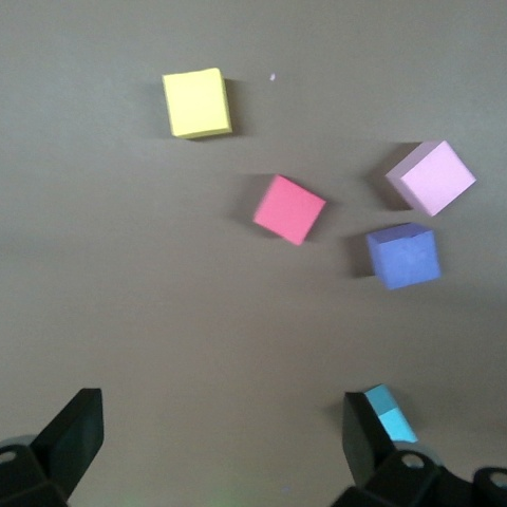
**Question:** Putting the blue block near 405,256 and the pink block near 289,210 in a lunchbox without changing their sideways order in the image, on which side does the blue block near 405,256 end up: right or left?
**Answer:** Right

**Question:** Looking from the camera, where would a wedge on the pink block near 289,210 stop it from drifting sideways into the blue block near 405,256, left or right?
**Answer:** Right

